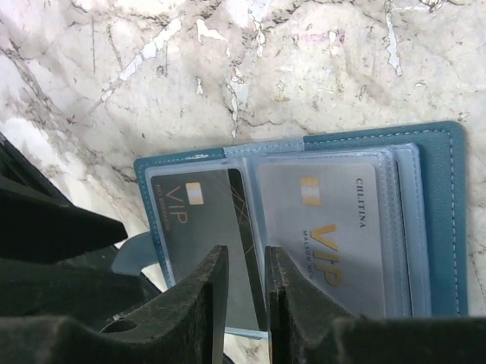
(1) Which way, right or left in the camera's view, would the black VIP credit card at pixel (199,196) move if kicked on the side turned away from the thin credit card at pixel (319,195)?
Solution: Right.
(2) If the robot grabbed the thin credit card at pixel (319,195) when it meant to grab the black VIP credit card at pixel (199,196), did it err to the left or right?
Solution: Right.
